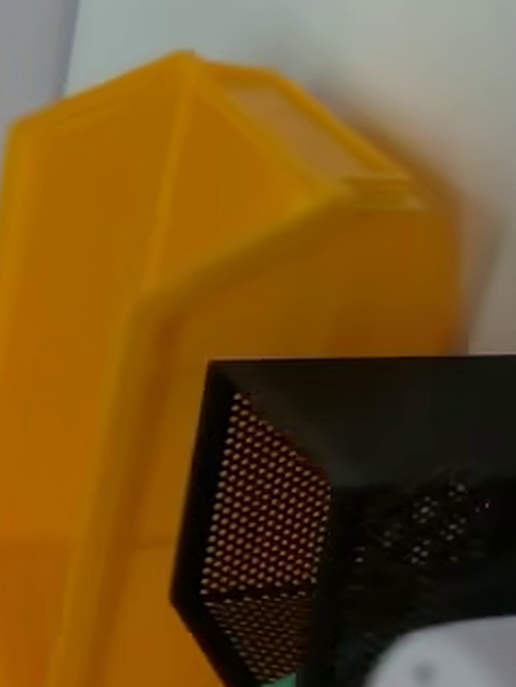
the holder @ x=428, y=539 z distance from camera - 29.9 centimeters
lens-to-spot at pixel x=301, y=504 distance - 37.0 centimeters
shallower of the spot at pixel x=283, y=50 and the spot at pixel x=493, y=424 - the spot at pixel x=493, y=424
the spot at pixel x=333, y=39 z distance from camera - 50.8 centimeters
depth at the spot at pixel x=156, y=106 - 48.2 centimeters
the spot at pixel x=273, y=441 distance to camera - 35.7 centimeters
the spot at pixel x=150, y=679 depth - 44.4 centimeters
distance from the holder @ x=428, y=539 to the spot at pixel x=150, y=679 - 17.5 centimeters
